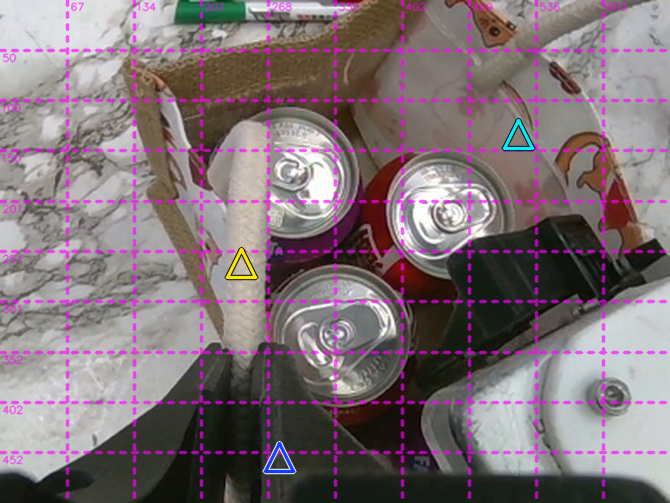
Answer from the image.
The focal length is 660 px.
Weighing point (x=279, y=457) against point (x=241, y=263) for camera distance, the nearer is point (x=279, y=457).
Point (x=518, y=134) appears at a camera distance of 27.6 cm.
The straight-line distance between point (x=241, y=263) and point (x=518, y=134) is 17.0 cm.
